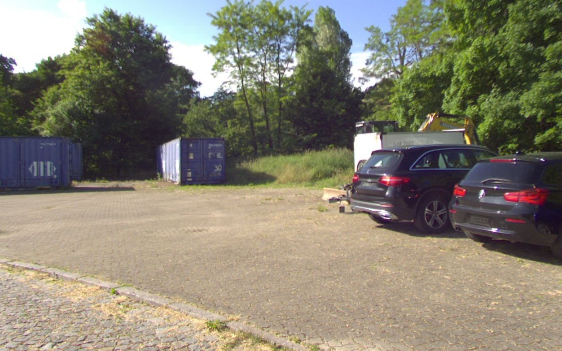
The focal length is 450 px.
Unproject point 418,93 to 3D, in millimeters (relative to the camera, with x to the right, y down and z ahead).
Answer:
(8237, -4853, 26956)

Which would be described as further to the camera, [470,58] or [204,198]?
[470,58]

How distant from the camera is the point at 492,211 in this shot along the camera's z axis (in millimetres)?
6310

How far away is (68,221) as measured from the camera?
11.4 metres

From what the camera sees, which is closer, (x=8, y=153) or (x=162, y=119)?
(x=8, y=153)

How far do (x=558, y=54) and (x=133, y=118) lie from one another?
32684 mm

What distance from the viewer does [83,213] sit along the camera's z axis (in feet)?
41.4

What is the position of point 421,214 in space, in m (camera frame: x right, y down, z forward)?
(2.49, 0.66, 8.02)

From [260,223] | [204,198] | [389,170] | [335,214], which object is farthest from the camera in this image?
[204,198]

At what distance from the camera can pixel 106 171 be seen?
36.8 m

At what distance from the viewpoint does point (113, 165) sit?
44.1 meters

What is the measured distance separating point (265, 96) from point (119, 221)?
97.8ft

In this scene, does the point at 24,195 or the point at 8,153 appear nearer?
the point at 24,195

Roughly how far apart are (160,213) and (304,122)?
3147 cm

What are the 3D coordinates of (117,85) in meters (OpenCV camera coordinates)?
(-12.68, -6.74, 34.16)

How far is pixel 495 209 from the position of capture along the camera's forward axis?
6.26 m

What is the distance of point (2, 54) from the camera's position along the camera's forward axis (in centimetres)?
6940

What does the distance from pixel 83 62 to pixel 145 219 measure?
29.4m

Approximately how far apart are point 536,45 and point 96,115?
98.5 ft

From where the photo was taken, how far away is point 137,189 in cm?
2113

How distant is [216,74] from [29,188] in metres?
22.6

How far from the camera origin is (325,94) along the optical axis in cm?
4000

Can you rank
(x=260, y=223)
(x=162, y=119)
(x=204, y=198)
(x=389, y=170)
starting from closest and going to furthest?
(x=389, y=170), (x=260, y=223), (x=204, y=198), (x=162, y=119)
